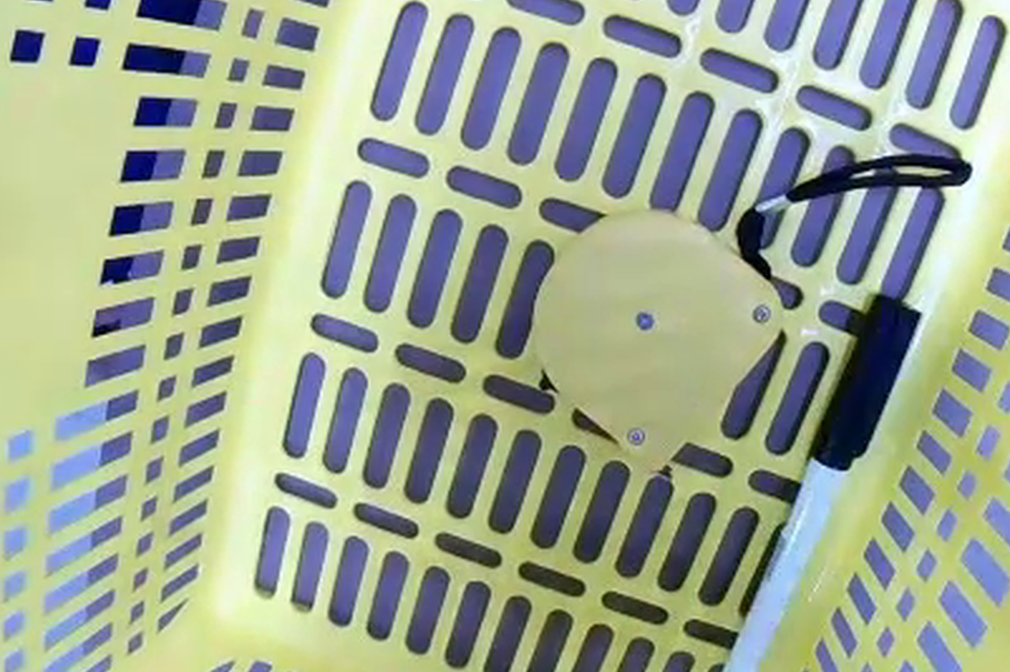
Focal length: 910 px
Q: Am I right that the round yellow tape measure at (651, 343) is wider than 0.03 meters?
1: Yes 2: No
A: 1
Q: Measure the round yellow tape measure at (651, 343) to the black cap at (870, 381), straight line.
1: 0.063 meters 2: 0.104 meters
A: 1
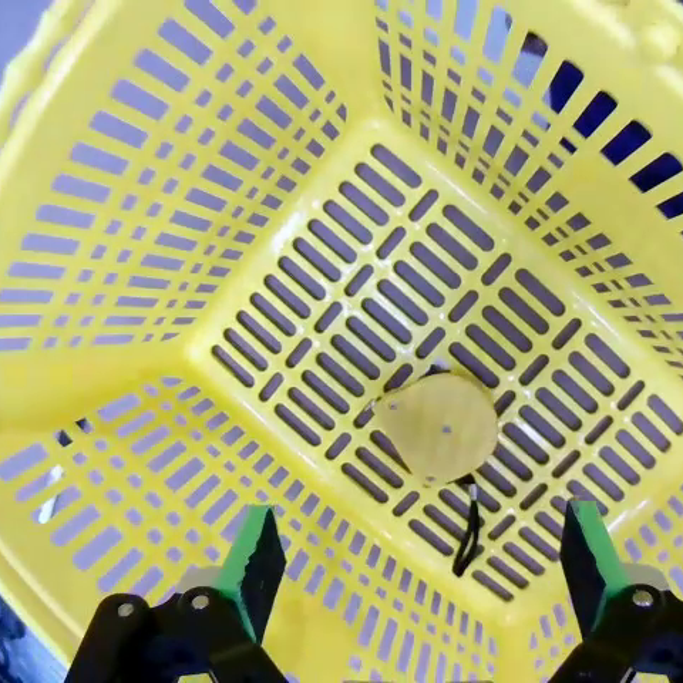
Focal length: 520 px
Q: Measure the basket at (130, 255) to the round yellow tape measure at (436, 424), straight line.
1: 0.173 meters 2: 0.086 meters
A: 1
